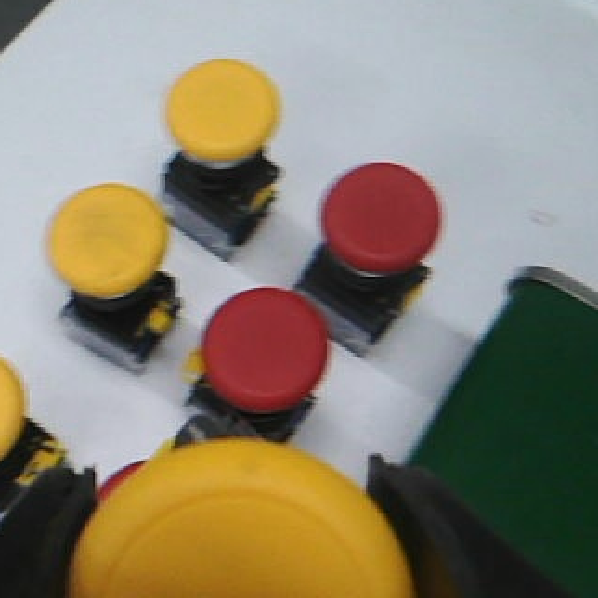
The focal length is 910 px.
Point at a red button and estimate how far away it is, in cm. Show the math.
Location: (381, 210)
Edge pixels: (322, 218), (439, 218)
Size in pixels = 439 - 322 = 117 px
Real size ≈ 3.6 cm
Distance from the camera = focal length × real size / size in pixels = 910 × 3.6 / 117 = 28.0 cm
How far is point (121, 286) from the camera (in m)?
0.273
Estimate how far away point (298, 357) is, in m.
0.262
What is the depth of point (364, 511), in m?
0.101
